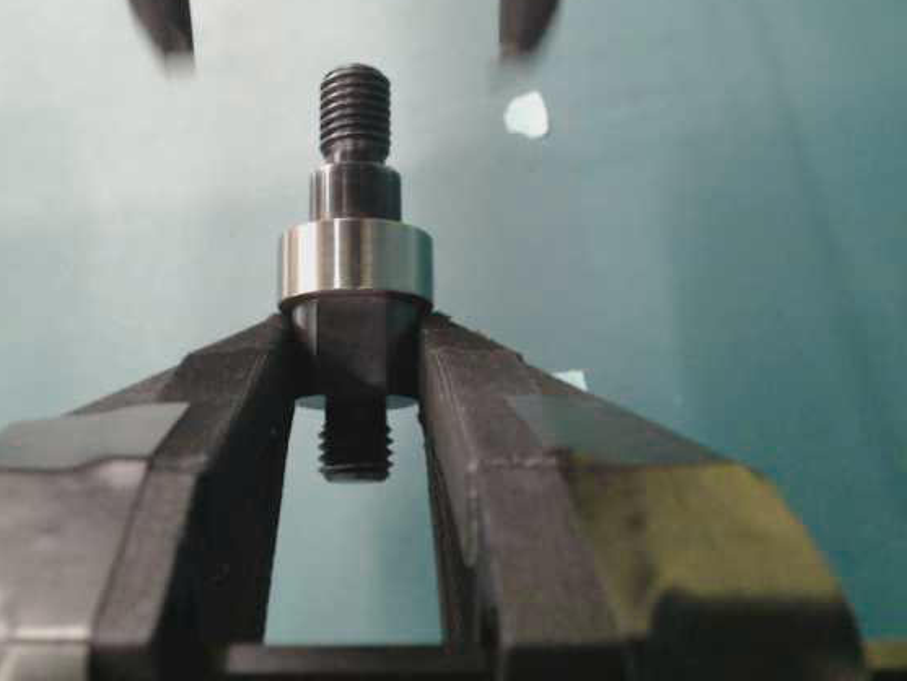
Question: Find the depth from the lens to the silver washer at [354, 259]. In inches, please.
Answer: Looks like 6 in.

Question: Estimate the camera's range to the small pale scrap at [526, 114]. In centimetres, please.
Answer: 28 cm, roughly.

